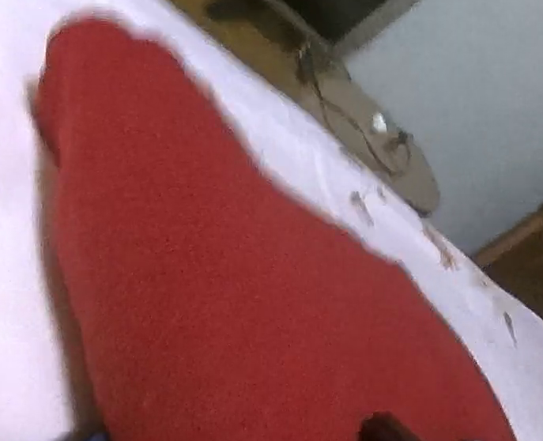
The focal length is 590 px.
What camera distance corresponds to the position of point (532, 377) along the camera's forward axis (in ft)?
2.120

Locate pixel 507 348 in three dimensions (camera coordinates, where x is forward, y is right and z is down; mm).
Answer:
(628, 269, 140)

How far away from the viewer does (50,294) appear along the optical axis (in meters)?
0.177

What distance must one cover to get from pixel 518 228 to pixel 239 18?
115.4 cm

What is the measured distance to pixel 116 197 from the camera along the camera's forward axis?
0.166 meters

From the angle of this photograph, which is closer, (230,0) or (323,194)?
(323,194)

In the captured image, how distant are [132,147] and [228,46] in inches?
25.26

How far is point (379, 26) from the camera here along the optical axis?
3.555ft

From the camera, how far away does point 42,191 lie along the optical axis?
0.663 ft

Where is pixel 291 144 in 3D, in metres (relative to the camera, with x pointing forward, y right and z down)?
(0.443, 0.015, -0.057)

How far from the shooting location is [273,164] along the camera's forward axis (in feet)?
1.273

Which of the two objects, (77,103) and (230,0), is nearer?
(77,103)

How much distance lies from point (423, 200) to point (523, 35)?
1.751ft

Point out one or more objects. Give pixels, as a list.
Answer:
- small red knitted garment (199, 289)

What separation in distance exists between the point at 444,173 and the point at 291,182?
4.165 feet

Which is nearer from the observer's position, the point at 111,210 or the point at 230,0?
the point at 111,210

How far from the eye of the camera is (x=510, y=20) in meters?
1.263

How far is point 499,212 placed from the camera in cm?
170.7
